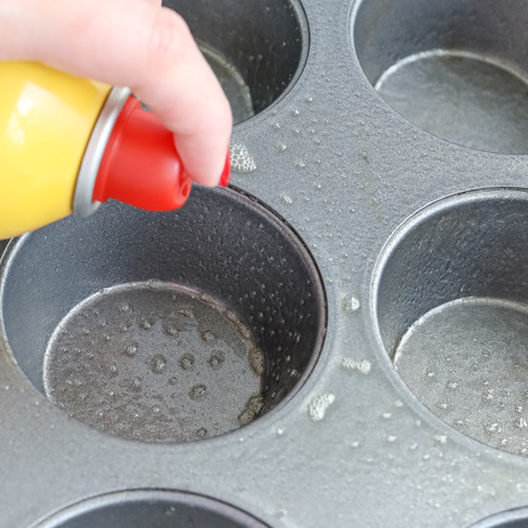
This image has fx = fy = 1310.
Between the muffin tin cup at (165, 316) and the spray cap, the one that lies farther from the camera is the muffin tin cup.
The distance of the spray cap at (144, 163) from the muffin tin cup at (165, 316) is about 7.9 centimeters.
